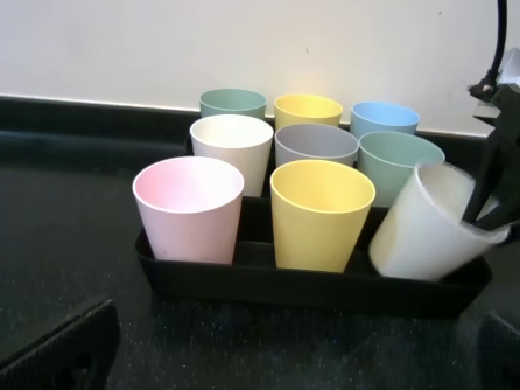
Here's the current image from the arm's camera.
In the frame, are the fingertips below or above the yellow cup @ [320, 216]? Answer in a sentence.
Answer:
The fingertips appear below the yellow cup @ [320, 216] in the frame.
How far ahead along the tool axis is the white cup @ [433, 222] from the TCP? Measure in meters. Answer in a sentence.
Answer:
The forward offset of the white cup @ [433, 222] from the gripper's fingertips along the tool axis is 0.158 meters.
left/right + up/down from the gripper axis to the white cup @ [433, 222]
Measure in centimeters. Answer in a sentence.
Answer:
Aligning the claw with the white cup @ [433, 222] in the tool frame takes 9.4 centimeters to the right and 4.5 centimeters down.
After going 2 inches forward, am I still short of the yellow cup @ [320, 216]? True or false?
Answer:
True
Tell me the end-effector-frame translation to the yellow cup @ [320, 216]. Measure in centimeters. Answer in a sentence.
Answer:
The hand-frame displacement from the fingertips to the yellow cup @ [320, 216] is 1.8 centimeters to the right, 4.1 centimeters down and 15.4 centimeters forward.
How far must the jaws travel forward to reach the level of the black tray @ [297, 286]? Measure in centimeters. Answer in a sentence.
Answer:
Looking down the gripper's axis, the fingertips are behind the black tray @ [297, 286] by 15.4 centimeters.
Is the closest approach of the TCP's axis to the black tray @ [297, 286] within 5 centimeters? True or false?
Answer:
False
